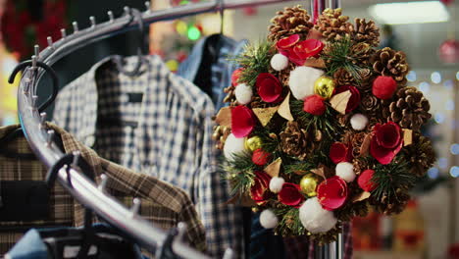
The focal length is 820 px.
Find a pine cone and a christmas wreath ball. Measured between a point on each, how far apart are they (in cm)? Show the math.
Pine cone: pixel (408, 108), depth: about 98.6 cm
Christmas wreath ball: pixel (321, 126), depth: about 102.1 cm
Offset across the image: about 10.3 cm
Depth offset = 102.1 - 98.6 = 3.5 cm
Total distance = sqrt(offset across the image^2 + depth offset^2) = sqrt(10.3^2 + 3.5^2) = 10.9 cm
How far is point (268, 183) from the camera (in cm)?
107.7
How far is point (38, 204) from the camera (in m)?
1.105
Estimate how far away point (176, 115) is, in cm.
150.3
